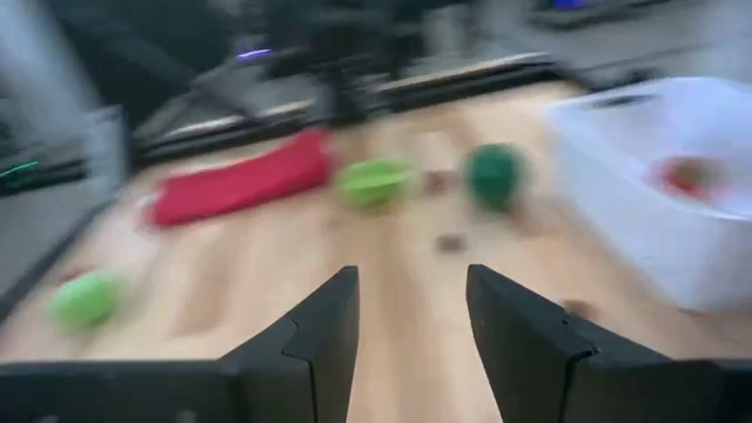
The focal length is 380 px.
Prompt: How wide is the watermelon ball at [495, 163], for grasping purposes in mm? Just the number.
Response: 49

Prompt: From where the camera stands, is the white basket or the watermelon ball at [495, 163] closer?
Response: white basket

